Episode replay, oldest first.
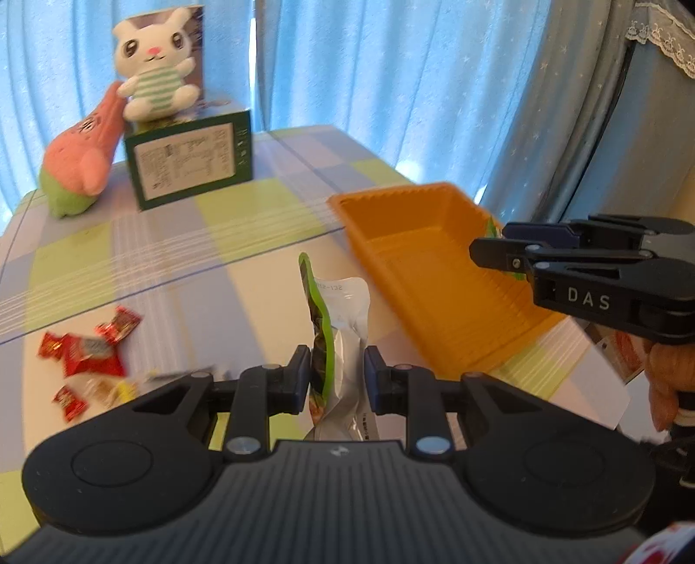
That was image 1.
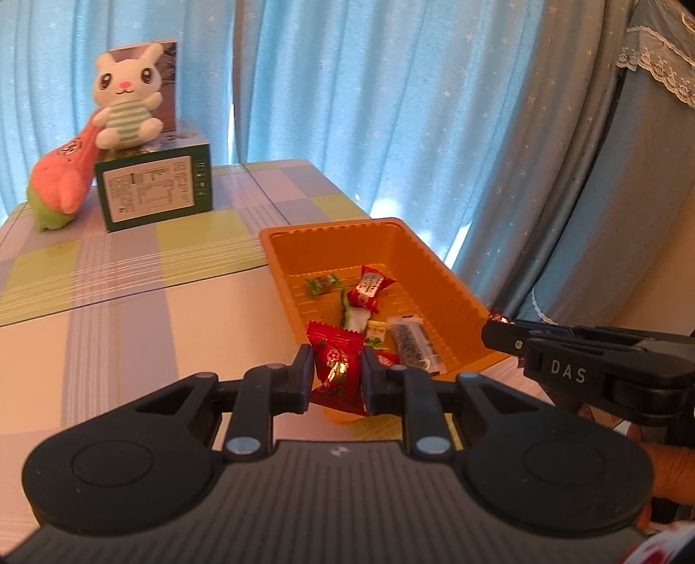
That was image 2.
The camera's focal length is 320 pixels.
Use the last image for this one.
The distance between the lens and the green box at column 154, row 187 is 47 cm.
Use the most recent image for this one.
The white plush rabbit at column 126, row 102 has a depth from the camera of 38 cm.
